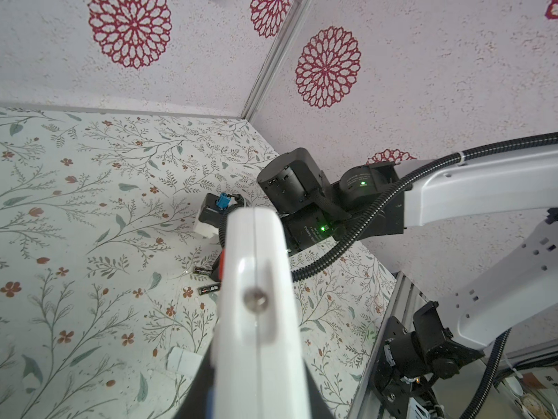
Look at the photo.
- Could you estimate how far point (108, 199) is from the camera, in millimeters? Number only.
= 362
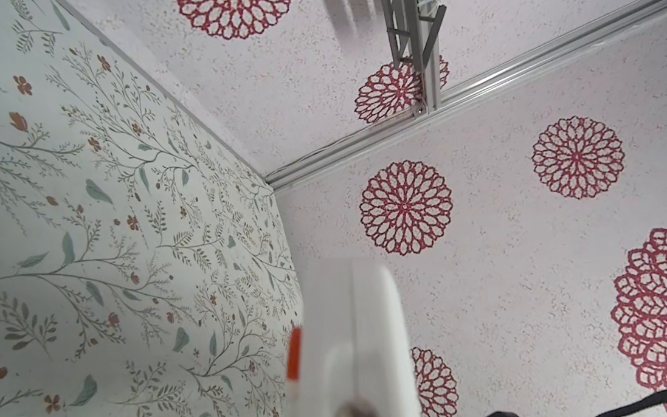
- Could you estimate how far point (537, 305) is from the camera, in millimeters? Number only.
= 788
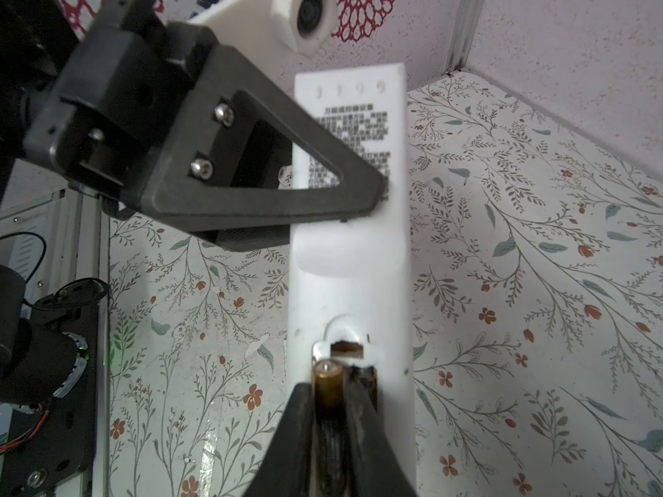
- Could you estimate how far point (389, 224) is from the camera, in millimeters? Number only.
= 105
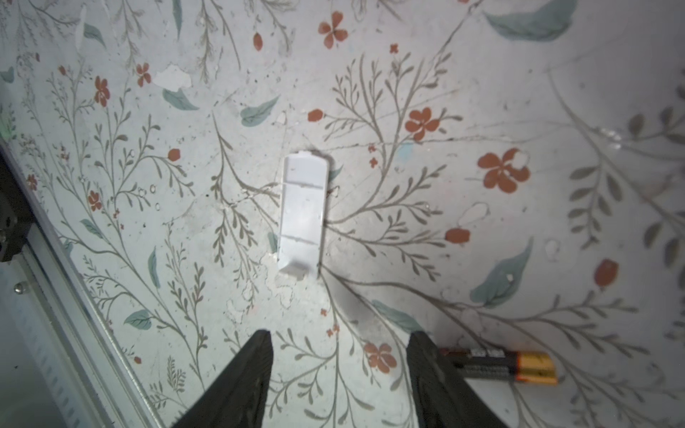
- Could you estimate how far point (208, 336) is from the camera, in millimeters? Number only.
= 157
